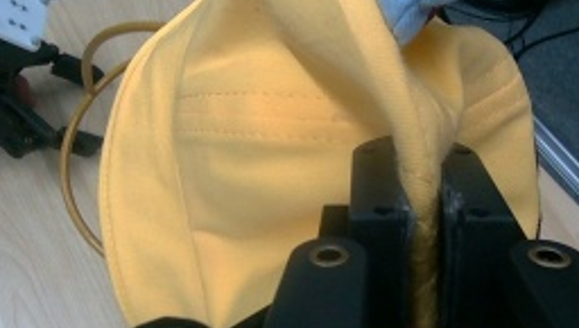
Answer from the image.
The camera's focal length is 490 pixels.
[request] Checking: how far is the surface at (x=53, y=123) from the surface at (x=525, y=41) in centimeters?
[reply] 148.8 cm
[request] From this vantage point, how far off is the surface at (x=53, y=123) in centimeters?
[reply] 49.9 cm
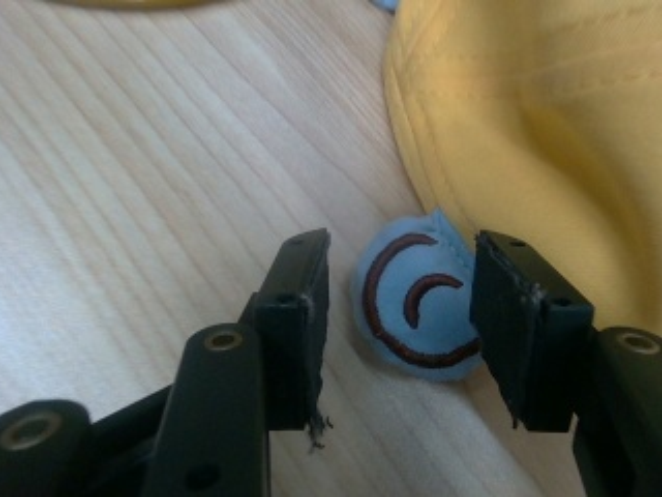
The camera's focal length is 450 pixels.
[request] Checking: how far is the surface at (x=232, y=34) from the surface at (x=108, y=357) in centimeters?
[reply] 10.3 cm
[request] From this vantage point, how far off is the surface at (x=100, y=357) in centimeters?
[reply] 11.3 cm
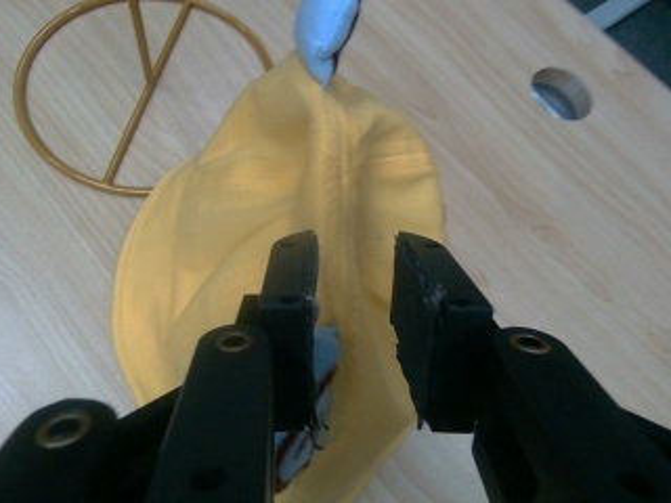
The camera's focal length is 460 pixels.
[request] Checking: how far is the surface at (x=435, y=114) from the surface at (x=604, y=275) in centimeters?
[reply] 15.5 cm
[request] From this vantage point, how far off is the surface at (x=479, y=89) in centimeters?
[reply] 34.2 cm
